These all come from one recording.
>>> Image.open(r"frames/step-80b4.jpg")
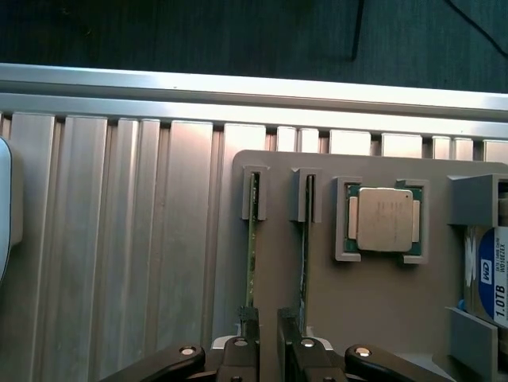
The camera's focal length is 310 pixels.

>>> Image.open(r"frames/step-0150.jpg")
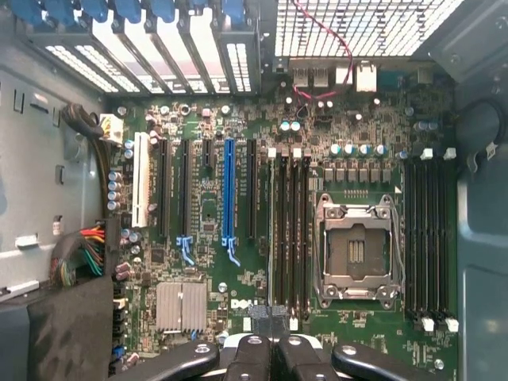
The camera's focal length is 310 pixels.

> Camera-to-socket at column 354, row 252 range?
28.2 cm
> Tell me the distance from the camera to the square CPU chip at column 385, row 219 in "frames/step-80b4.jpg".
21.1 cm
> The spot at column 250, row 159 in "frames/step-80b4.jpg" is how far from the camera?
22.8 cm
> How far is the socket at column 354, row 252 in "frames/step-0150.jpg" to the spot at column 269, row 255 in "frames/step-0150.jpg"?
7.8 cm
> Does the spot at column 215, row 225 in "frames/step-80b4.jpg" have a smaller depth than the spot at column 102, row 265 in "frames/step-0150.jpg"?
yes
